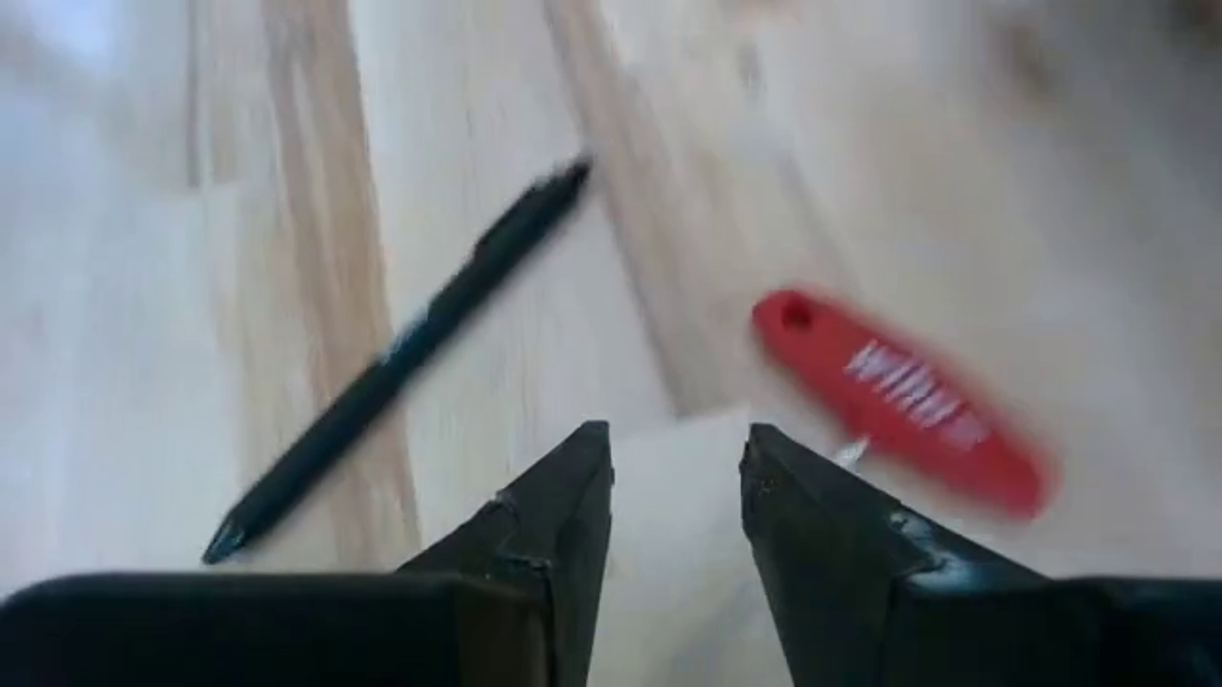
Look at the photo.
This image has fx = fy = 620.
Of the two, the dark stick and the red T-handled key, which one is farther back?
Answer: The dark stick
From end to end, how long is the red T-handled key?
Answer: 8.0 cm
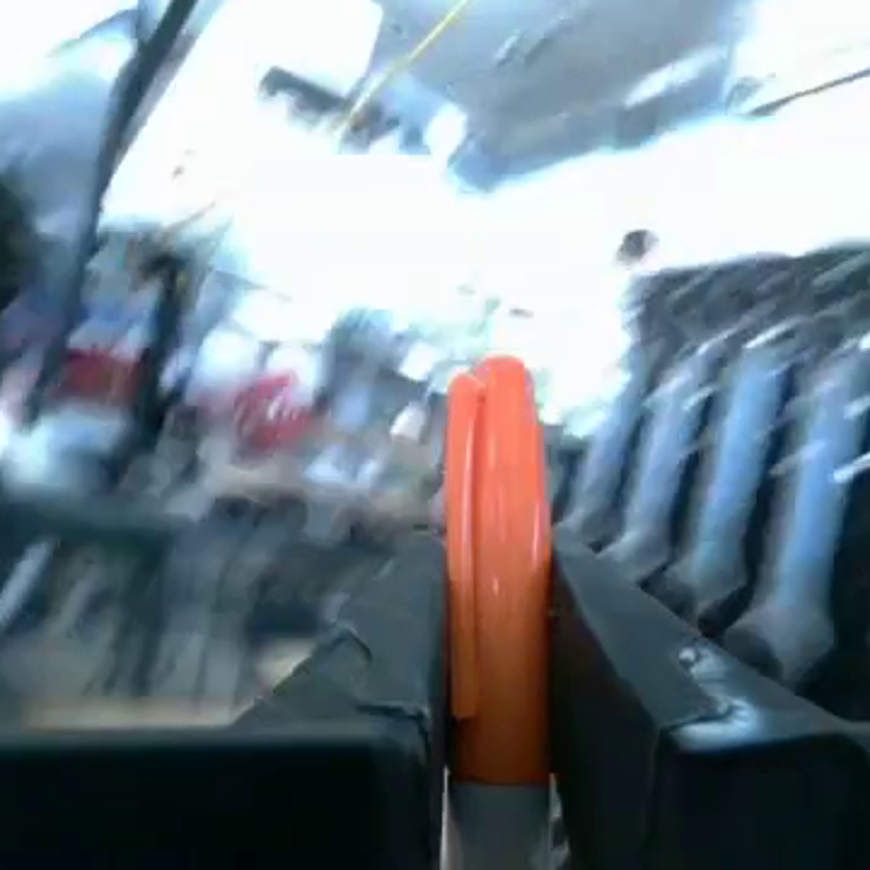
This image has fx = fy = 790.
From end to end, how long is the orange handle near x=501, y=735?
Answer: 5.0 cm
